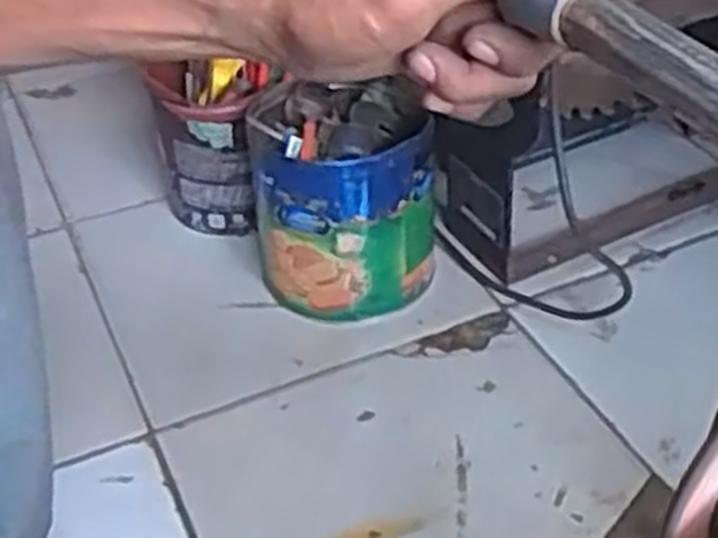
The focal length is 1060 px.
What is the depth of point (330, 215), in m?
0.817
